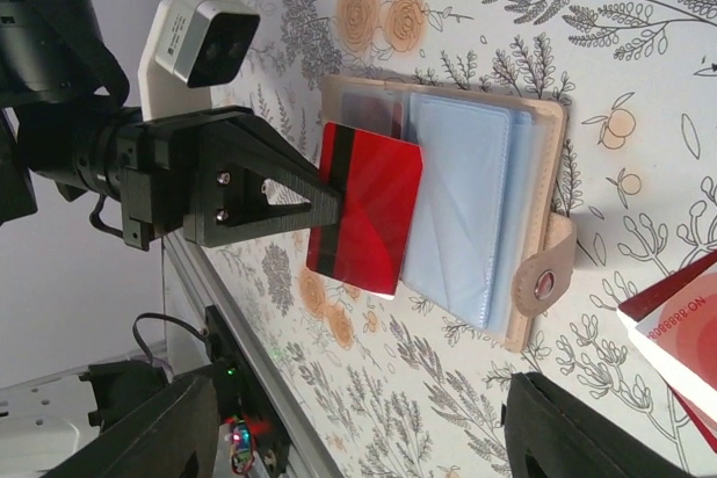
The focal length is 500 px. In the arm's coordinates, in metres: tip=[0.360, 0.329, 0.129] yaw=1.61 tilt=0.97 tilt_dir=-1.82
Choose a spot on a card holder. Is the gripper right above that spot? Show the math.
Card holder: pixel (530, 294)
Where the gripper would land: (665, 281)
Error right in the picture ≈ -0.020 m
Error up in the picture ≈ -0.001 m
Picture right, in the arm's axes = (cos(yaw), sin(yaw)) = (cos(1.61), sin(1.61)) = (-0.039, 0.999)
Picture up, in the arm's axes = (-sin(yaw), cos(yaw)) = (-0.999, -0.039)
Move = error right × picture right + error up × picture up = -0.020 × (-0.039, 0.999) + (-0.001) × (-0.999, -0.039) = (0.002, -0.020) m
New position = tip + move = (0.360, 0.329) + (0.002, -0.020) = (0.362, 0.309) m
Distance to move = √(0.002² + (-0.020)²) = 0.02010 m
Lined up (within 0.02 m)? 0.02010 ≥ 0.02, so no
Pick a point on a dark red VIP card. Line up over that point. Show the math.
Dark red VIP card: pixel (370, 161)
Where the gripper would land: (665, 281)
Error right in the picture ≈ -0.131 m
Error up in the picture ≈ 0.032 m
Picture right, in the arm's axes = (cos(yaw), sin(yaw)) = (cos(1.61), sin(1.61)) = (-0.039, 0.999)
Picture up, in the arm's axes = (-sin(yaw), cos(yaw)) = (-0.999, -0.039)
Move = error right × picture right + error up × picture up = -0.131 × (-0.039, 0.999) + 0.032 × (-0.999, -0.039) = (-0.027, -0.132) m
New position = tip + move = (0.360, 0.329) + (-0.027, -0.132) = (0.333, 0.197) m
Distance to move = √((-0.027)² + (-0.132)²) = 0.135 m
Already lined up (within 0.02 m)? 0.135 ≥ 0.02, so no
